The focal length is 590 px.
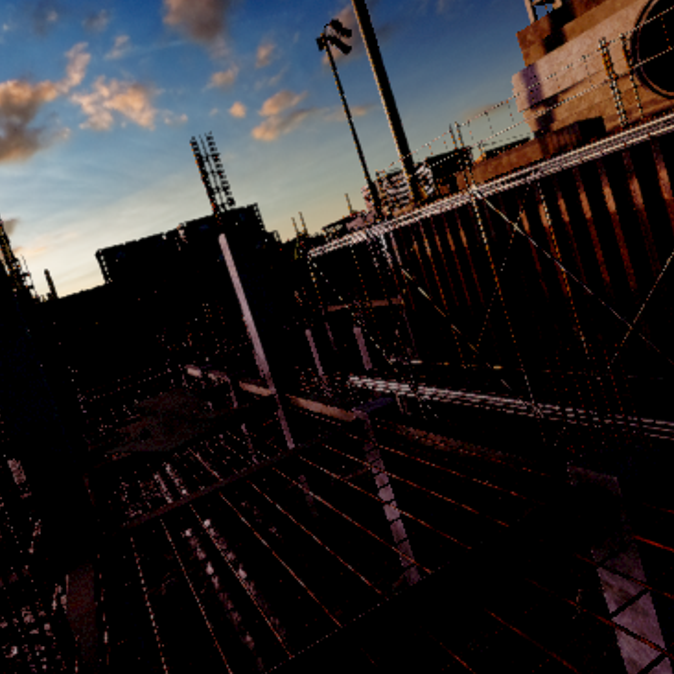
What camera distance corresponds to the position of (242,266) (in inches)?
559

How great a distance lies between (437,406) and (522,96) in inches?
336

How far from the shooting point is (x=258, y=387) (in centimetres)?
1652

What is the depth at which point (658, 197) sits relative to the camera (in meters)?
9.02

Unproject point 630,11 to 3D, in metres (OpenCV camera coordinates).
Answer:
(5.81, -6.49, 11.52)

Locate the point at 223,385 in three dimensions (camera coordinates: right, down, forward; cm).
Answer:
(-377, 156, 1932)

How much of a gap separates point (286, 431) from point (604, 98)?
35.1 feet

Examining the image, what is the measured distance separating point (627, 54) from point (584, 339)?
4.85 m

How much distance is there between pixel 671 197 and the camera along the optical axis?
28.5 ft

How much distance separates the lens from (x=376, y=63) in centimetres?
1511

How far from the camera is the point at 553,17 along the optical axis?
1379 cm

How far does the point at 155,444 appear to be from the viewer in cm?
1333

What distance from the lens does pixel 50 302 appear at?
3684 cm

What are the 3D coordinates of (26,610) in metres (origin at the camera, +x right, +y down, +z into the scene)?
(-9.18, 8.00, 17.60)

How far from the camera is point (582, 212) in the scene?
1034cm

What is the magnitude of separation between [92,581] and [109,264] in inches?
1543

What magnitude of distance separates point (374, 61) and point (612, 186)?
8.16m
